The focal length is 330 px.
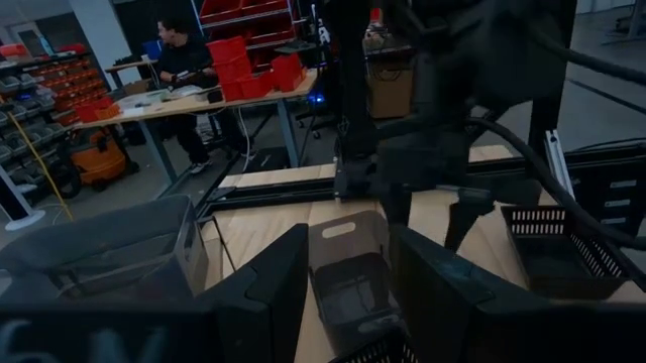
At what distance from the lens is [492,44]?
220mm

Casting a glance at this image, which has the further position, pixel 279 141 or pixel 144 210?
pixel 279 141

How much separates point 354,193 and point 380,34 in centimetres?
174.6

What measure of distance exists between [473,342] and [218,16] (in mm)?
4882

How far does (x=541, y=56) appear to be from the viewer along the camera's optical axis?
226mm

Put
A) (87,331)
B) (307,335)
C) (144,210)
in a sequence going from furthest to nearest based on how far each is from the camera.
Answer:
(307,335) > (144,210) > (87,331)

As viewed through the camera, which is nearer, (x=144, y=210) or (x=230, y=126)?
(x=144, y=210)

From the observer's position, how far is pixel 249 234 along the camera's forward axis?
68.7cm

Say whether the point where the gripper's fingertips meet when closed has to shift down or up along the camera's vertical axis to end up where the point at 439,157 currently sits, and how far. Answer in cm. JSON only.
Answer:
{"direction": "up", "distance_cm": 4.1}

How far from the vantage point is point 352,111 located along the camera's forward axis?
613mm

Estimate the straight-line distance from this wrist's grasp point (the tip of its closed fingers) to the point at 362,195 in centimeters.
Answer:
62.3

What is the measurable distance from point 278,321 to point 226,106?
2.39 metres

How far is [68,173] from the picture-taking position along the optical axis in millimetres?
3401

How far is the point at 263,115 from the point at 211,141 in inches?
44.86

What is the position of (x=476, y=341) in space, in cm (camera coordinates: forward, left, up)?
(5.9, -2.8, -2.9)

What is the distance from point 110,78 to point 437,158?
18.231 feet

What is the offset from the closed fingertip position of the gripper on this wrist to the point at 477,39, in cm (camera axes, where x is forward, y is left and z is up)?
(11.6, -9.6, 12.0)

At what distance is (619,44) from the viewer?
170.48 inches

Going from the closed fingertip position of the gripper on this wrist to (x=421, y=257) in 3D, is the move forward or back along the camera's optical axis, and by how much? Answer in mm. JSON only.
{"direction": "back", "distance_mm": 30}

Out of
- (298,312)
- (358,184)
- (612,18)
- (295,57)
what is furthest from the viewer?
(612,18)

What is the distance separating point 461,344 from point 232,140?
11.322ft

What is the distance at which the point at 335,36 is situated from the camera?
528 mm

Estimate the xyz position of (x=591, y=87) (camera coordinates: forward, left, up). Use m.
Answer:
(3.507, -2.896, 1.060)

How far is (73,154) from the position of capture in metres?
3.38

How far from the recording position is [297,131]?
3.72 meters

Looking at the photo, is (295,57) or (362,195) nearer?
(362,195)

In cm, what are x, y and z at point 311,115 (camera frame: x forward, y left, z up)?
(368.6, 15.6, 78.2)
